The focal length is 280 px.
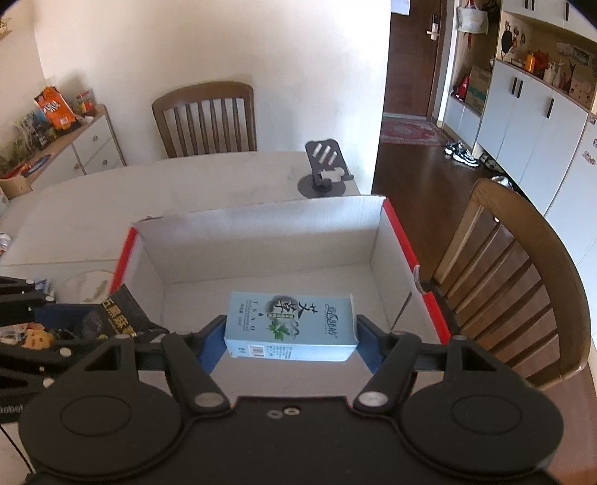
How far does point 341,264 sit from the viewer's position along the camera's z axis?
339 millimetres

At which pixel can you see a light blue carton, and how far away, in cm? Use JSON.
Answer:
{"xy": [290, 327], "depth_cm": 11.4}

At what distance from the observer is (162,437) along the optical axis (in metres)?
0.041

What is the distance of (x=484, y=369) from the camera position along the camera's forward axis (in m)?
0.066

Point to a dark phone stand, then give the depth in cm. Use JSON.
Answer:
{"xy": [324, 164], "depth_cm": 39.2}

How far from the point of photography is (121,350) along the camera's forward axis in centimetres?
7.1

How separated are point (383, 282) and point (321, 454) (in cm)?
25.9

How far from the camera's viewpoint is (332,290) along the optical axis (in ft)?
1.030

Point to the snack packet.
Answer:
[119,313]

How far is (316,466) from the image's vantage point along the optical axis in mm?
38

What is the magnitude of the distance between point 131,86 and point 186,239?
1.061 metres

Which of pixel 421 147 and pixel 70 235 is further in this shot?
pixel 421 147

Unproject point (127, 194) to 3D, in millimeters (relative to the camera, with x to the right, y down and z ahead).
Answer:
(-328, -115, 451)

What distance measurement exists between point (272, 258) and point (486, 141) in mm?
2192

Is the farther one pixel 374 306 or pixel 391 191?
pixel 391 191

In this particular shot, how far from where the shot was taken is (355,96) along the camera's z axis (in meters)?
0.948

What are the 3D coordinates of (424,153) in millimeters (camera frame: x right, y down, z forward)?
(971, -776, 1870)

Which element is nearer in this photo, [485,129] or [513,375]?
[513,375]

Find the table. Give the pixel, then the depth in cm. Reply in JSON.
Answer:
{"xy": [205, 180], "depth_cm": 46.5}

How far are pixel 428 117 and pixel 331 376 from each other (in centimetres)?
277.7

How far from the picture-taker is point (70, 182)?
20.00 inches
